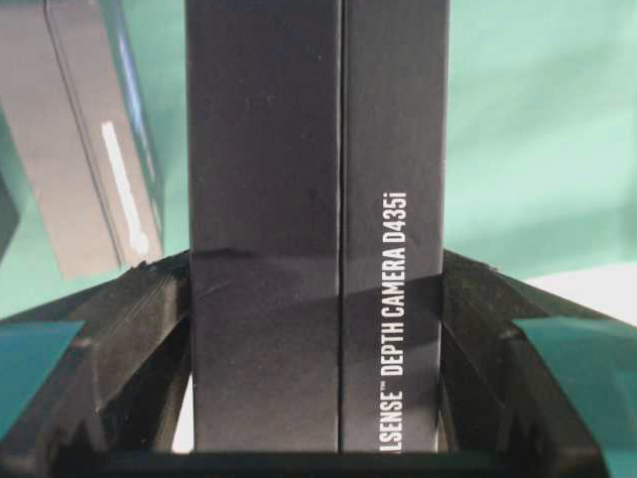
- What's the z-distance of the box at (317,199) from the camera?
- 5.1 inches.
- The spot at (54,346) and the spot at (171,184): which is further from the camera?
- The spot at (171,184).
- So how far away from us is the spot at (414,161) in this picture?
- 5.1 inches.
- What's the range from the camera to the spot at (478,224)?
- 19.3 inches.
